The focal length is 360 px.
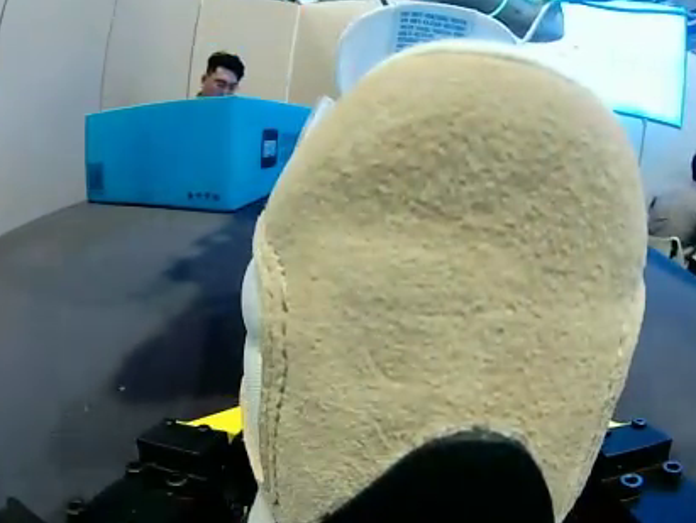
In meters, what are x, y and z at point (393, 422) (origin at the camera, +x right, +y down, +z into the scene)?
(0.006, 0.025, 0.051)

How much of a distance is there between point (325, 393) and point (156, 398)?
0.404 feet

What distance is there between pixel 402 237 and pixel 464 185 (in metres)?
0.012

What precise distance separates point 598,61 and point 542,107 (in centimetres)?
196.6

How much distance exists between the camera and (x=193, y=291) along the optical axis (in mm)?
231

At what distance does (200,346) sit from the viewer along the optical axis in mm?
176

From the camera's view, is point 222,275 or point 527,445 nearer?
point 527,445

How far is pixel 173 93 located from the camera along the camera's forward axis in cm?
202.1

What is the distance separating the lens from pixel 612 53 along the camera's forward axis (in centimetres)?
118.2

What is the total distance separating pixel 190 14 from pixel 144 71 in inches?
20.97

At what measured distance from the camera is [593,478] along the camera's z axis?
55 millimetres

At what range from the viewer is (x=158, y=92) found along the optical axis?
1888mm

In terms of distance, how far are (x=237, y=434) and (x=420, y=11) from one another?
0.528 ft

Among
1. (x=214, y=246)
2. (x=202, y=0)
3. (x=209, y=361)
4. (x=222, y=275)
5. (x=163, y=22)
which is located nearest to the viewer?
(x=209, y=361)

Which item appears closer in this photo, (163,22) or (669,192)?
(669,192)

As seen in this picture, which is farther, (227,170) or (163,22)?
(163,22)

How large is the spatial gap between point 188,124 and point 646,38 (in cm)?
191.9

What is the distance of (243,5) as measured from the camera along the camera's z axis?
2047mm

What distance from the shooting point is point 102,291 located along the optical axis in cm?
21.8

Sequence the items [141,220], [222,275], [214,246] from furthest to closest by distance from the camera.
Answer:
[141,220] > [214,246] > [222,275]

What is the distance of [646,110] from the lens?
114.6 centimetres

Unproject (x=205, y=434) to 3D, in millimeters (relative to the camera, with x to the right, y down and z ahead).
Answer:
(-35, 40, 73)

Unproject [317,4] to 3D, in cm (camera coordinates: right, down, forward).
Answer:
(-32.3, -198.8, 226.1)
